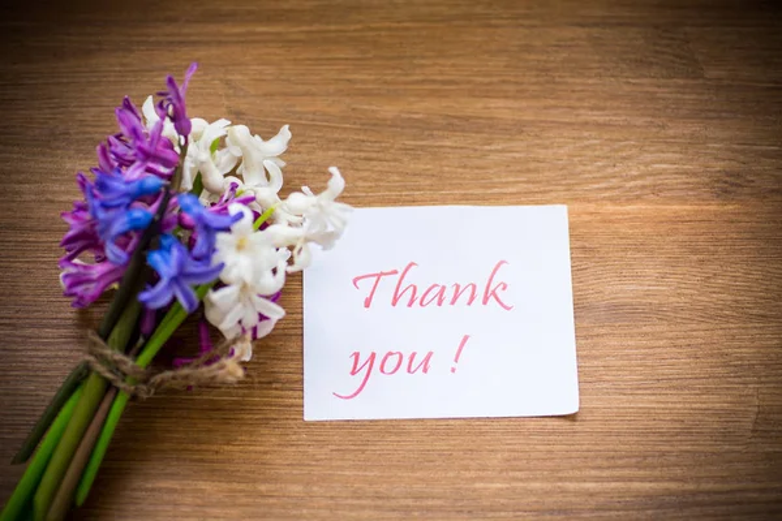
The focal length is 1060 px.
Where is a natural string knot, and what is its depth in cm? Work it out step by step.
Location: (172, 378)
Endpoints: (91, 367), (243, 367)
Size in the image = 243 - 91 = 152 px
True size ≈ 5.5 cm
Depth = focal length * true size / size in the image = 1060 * 5.5 / 152 = 38.4 cm
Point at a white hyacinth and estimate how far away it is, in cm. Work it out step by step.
Location: (244, 237)
Endpoints: (226, 120), (275, 323)
Size in the image = sqrt((275 - 226)^2 + (323 - 120)^2) = 209 px
True size ≈ 7.6 cm
Depth = focal length * true size / size in the image = 1060 * 7.6 / 209 = 38.5 cm
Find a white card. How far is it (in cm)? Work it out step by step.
Location: (442, 315)
Endpoints: (304, 336), (570, 297)
Size in the image = sqrt((570 - 304)^2 + (336 - 297)^2) = 269 px
True size ≈ 11.0 cm
Depth = focal length * true size / size in the image = 1060 * 11.0 / 269 = 43.3 cm
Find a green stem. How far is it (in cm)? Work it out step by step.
Location: (123, 397)
Endpoints: (76, 504), (271, 207)
Size in the image = sqrt((271 - 76)^2 + (504 - 207)^2) = 355 px
True size ≈ 13.1 cm
Depth = focal length * true size / size in the image = 1060 * 13.1 / 355 = 39.1 cm
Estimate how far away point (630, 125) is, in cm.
44.7
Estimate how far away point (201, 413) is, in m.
0.421
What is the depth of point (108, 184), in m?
0.369
